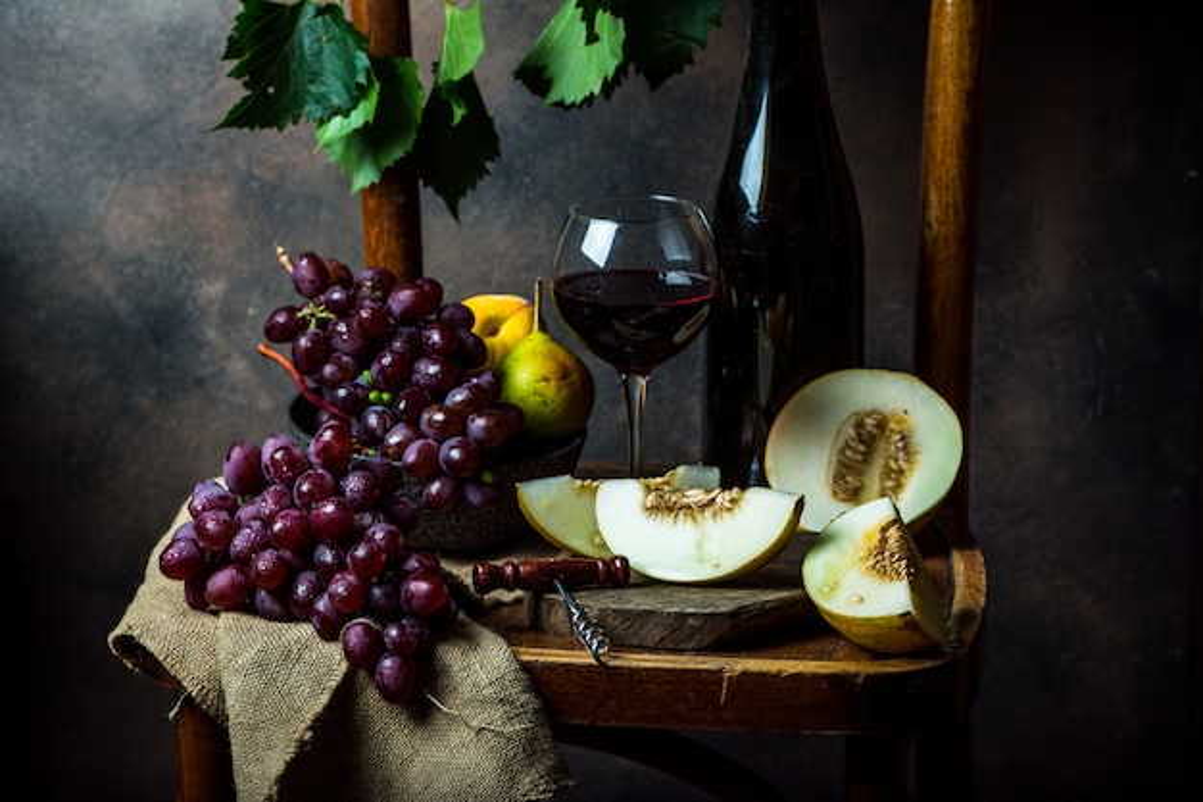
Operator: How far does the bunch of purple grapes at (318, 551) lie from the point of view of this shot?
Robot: 44.1 inches
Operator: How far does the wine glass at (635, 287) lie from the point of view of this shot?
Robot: 46.7 inches
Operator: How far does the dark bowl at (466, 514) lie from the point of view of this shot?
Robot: 47.6 inches
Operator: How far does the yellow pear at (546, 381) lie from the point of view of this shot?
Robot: 48.4 inches
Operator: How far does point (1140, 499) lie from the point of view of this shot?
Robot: 62.0 inches
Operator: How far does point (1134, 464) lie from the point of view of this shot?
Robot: 61.7 inches
